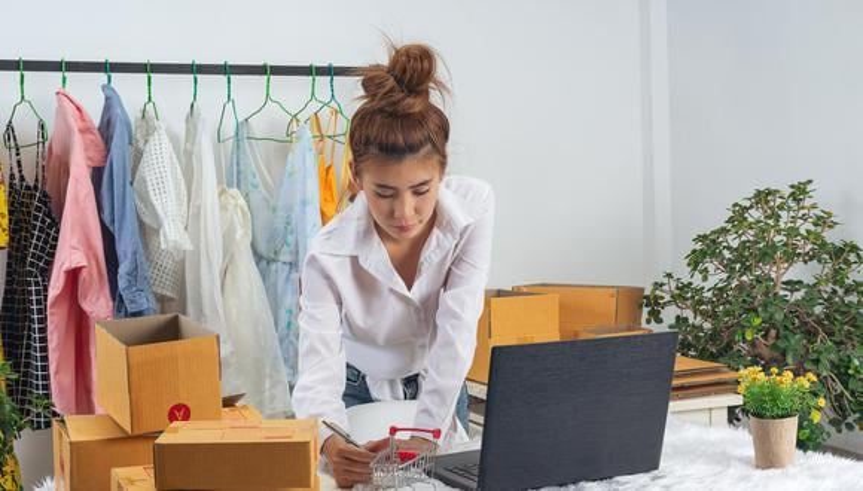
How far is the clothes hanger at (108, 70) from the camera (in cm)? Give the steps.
Endpoints: (106, 58), (110, 85)
True size: about 8.4 cm
Size in the image = sqrt((110 - 106)^2 + (85 - 58)^2) = 27 px
Focal length: about 1060 px
Distance = focal length * true size / size in the image = 1060 * 8.4 / 27 = 329.8 cm
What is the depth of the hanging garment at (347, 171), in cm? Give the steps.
Endpoints: (348, 130), (342, 210)
True size: about 26.3 cm
Size in the image = sqrt((348 - 342)^2 + (210 - 130)^2) = 80 px
Distance = focal length * true size / size in the image = 1060 * 26.3 / 80 = 348.5 cm
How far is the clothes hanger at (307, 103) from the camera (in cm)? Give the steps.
Endpoints: (317, 67), (291, 138)
True size: about 26.2 cm
Size in the image = sqrt((317 - 291)^2 + (138 - 67)^2) = 76 px
Distance = focal length * true size / size in the image = 1060 * 26.2 / 76 = 365.4 cm
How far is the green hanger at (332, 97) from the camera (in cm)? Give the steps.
Endpoints: (331, 63), (322, 137)
True size: about 25.7 cm
Size in the image = sqrt((331 - 322)^2 + (137 - 63)^2) = 75 px
Distance = focal length * true size / size in the image = 1060 * 25.7 / 75 = 363.2 cm
